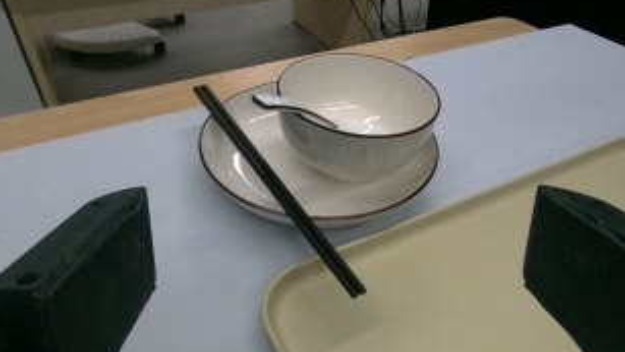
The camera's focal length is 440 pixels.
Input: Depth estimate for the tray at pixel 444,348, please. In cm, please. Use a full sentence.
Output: Along the camera's viewing axis, the tray at pixel 444,348 is 24.1cm out.
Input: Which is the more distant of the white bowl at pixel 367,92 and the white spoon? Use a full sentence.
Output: Ranking the white bowl at pixel 367,92 and the white spoon by depth, the farther comes out as the white bowl.
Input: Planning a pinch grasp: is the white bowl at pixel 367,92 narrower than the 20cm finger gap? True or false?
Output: True.
